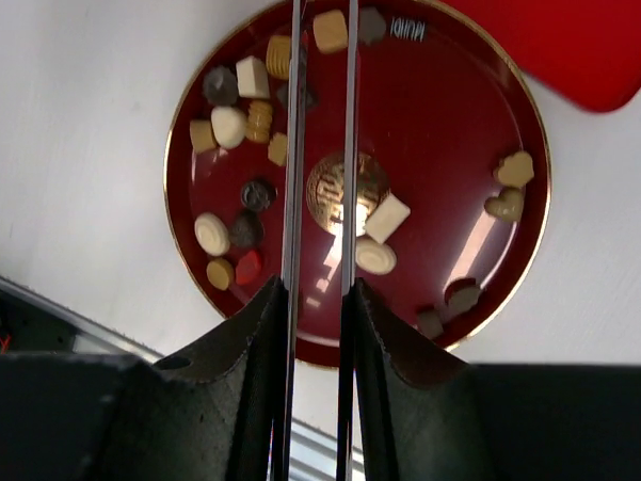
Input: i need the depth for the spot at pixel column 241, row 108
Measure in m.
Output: 0.337
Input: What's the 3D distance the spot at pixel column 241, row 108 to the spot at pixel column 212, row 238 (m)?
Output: 0.112
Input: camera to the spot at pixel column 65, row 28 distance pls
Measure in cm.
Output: 35.3
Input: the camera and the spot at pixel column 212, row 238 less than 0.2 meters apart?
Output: No
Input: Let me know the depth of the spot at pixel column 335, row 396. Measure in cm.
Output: 40.1
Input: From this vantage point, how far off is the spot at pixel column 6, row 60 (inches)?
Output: 14.5
